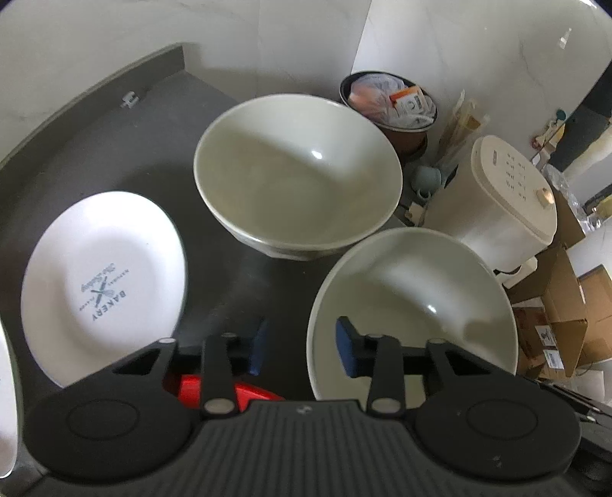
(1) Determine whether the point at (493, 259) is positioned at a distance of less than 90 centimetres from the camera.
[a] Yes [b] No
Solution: [a]
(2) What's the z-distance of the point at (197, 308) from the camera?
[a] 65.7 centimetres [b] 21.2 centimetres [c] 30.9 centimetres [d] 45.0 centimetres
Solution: [b]
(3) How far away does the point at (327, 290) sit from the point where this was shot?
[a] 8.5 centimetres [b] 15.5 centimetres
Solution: [b]
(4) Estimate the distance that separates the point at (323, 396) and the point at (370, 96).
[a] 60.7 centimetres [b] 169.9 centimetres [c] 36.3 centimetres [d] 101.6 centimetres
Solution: [a]
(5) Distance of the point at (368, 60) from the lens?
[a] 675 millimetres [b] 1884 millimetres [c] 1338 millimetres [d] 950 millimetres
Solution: [a]
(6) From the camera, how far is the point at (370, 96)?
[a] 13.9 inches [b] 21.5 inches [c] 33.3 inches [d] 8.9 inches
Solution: [b]
